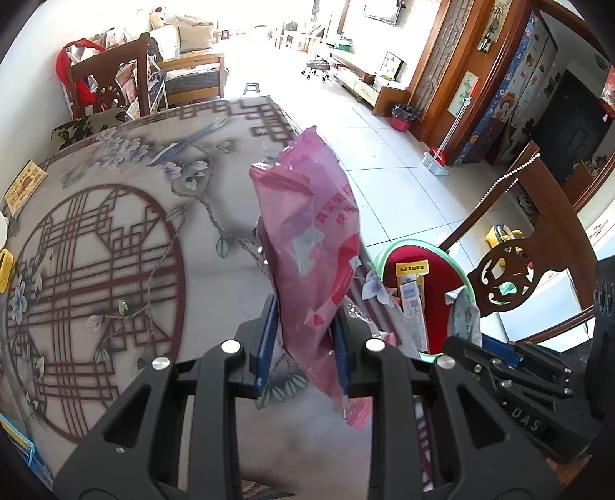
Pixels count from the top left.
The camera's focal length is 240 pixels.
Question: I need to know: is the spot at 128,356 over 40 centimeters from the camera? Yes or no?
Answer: no

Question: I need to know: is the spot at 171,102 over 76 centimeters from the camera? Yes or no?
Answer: yes

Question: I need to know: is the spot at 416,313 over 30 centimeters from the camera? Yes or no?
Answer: yes

